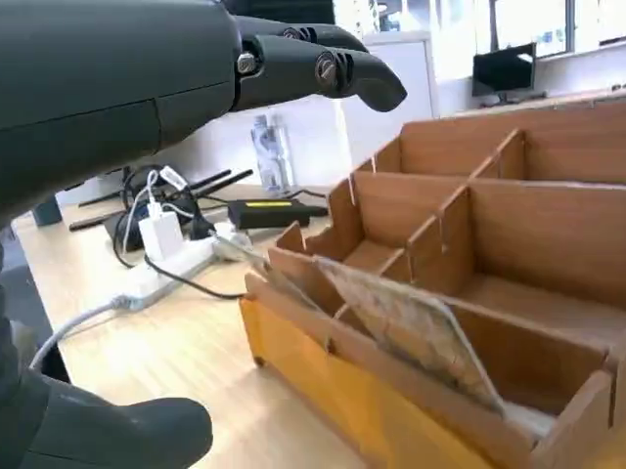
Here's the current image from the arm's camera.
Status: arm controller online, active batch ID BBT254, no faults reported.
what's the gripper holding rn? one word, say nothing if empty Nothing
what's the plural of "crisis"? The plural of "crisis" is "crises".
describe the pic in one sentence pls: A dark robot hand hovers beside a brown compartmented box with thin flat items in its front slots, on a light wooden table with cables and a power strip.
Tell me the distance from the viewpoint to the card near (405, 328). (in millimetres) Say it as you would aloud. one hundred twenty-five millimetres
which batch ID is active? The active batch ID is BBT254.
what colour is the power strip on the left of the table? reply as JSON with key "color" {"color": "white"}
quick check: the spot at pixel (614, 106) or the spot at pixel (536, 72) closer to cam? the spot at pixel (614, 106)
Could you check if the spot at pixel (623, 139) is closer to the camera than 90 millimetres? no
